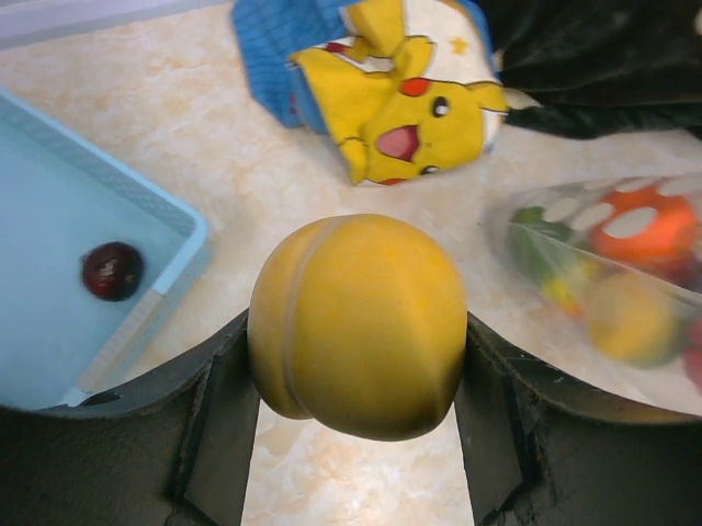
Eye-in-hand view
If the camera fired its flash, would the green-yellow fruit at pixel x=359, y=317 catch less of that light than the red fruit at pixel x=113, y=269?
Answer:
No
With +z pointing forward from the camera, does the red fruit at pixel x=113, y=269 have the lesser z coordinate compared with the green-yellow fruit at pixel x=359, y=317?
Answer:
No
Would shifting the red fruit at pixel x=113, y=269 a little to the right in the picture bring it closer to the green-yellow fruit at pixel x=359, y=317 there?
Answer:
Yes
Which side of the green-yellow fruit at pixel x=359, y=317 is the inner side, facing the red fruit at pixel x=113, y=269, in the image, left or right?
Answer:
Left
